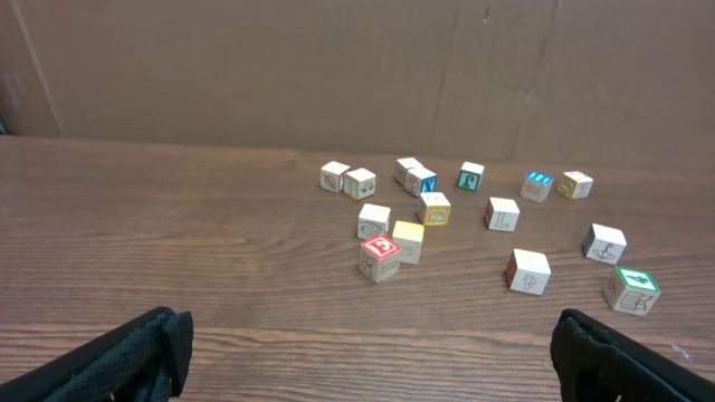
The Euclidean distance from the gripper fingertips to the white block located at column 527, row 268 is 11.5 in.
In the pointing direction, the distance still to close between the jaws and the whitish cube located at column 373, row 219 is 10.8 in.
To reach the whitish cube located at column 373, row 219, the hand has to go right.
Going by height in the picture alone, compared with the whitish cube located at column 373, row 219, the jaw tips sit lower.
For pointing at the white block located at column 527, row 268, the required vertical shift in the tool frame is down.
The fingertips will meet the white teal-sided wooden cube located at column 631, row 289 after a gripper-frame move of 9.8 in right, 5.6 in down and 7.4 in forward.
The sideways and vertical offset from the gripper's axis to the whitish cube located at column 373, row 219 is 0.6 in right and 4.6 in down.
